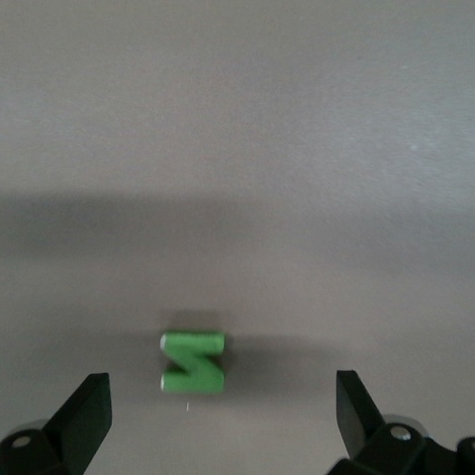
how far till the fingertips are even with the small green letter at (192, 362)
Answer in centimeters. Approx. 2.3 centimeters.
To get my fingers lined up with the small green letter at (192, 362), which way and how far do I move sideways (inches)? 0.7 inches to the left, more or less.
